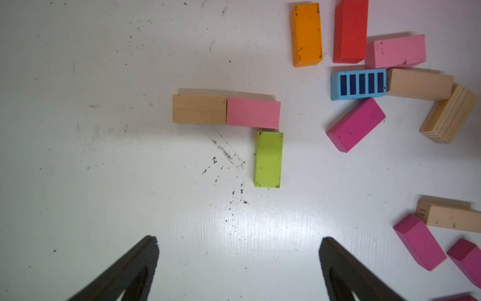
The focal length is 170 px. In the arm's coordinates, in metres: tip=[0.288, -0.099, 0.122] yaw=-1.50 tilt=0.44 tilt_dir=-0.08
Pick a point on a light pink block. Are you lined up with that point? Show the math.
Light pink block: at (253, 113)
Where the gripper would land: (233, 191)
Error right in the picture ≈ 0.021 m
Error up in the picture ≈ 0.086 m
Picture right, in the arm's axes = (cos(yaw), sin(yaw)) = (cos(-1.50), sin(-1.50)) = (0.071, -0.997)
Picture up, in the arm's axes = (-sin(yaw), cos(yaw)) = (0.997, 0.071)
Move = error right · picture right + error up · picture up = 0.021 · (0.071, -0.997) + 0.086 · (0.997, 0.071) = (0.087, -0.015) m
New position = tip + move = (0.288, -0.099) + (0.087, -0.015) = (0.375, -0.114) m
Length of the move = √(0.087² + (-0.015)²) = 0.088 m
Lined up (within 0.02 m)? 0.088 ≥ 0.02, so no
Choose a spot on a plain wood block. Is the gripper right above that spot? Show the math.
Plain wood block: at (199, 109)
Where the gripper would land: (233, 191)
Error right in the picture ≈ -0.038 m
Error up in the picture ≈ 0.090 m
Picture right, in the arm's axes = (cos(yaw), sin(yaw)) = (cos(-1.50), sin(-1.50)) = (0.071, -0.997)
Picture up, in the arm's axes = (-sin(yaw), cos(yaw)) = (0.997, 0.071)
Move = error right · picture right + error up · picture up = -0.038 · (0.071, -0.997) + 0.090 · (0.997, 0.071) = (0.087, 0.044) m
New position = tip + move = (0.288, -0.099) + (0.087, 0.044) = (0.375, -0.055) m
Length of the move = √(0.087² + 0.044²) = 0.097 m
Lined up (within 0.02 m)? 0.097 ≥ 0.02, so no
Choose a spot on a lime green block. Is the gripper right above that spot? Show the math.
Lime green block: at (268, 159)
Where the gripper would land: (233, 191)
Error right in the picture ≈ 0.039 m
Error up in the picture ≈ 0.037 m
Picture right, in the arm's axes = (cos(yaw), sin(yaw)) = (cos(-1.50), sin(-1.50)) = (0.071, -0.997)
Picture up, in the arm's axes = (-sin(yaw), cos(yaw)) = (0.997, 0.071)
Move = error right · picture right + error up · picture up = 0.039 · (0.071, -0.997) + 0.037 · (0.997, 0.071) = (0.040, -0.036) m
New position = tip + move = (0.288, -0.099) + (0.040, -0.036) = (0.328, -0.135) m
Length of the move = √(0.040² + (-0.036)²) = 0.054 m
Lined up (within 0.02 m)? 0.054 ≥ 0.02, so no
